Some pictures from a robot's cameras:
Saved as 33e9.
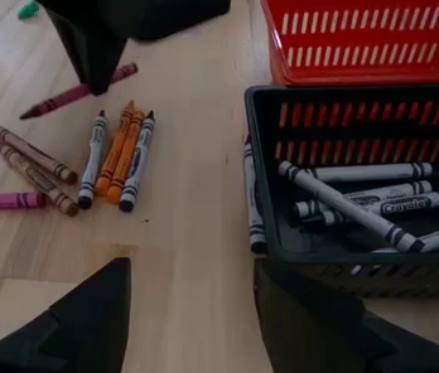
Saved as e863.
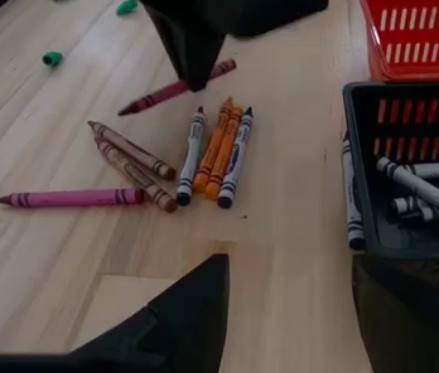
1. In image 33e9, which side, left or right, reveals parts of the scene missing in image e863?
Right
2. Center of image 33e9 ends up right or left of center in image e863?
Right
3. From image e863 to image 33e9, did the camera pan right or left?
Right
